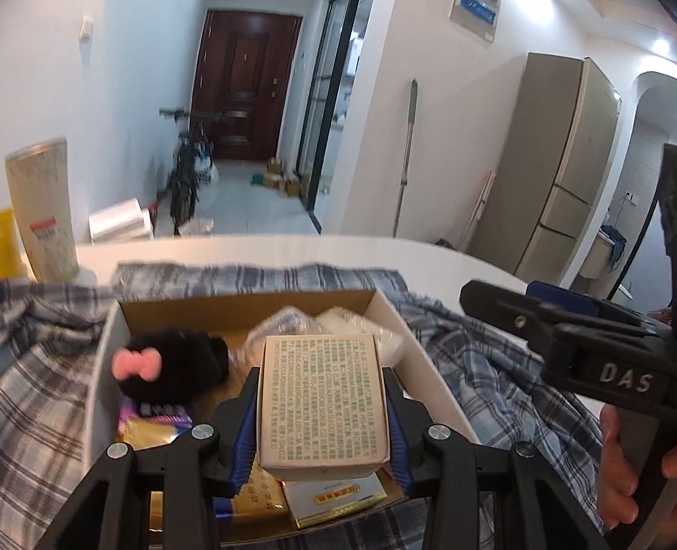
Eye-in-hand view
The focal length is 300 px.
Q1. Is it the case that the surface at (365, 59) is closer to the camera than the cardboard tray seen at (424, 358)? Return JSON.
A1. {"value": false}

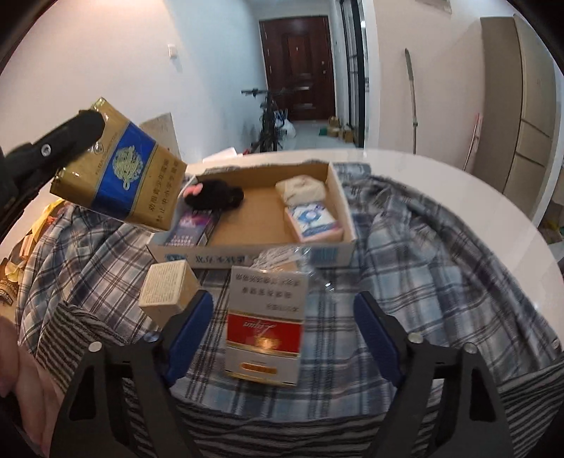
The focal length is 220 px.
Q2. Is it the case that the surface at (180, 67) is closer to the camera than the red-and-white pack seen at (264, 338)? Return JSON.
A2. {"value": false}

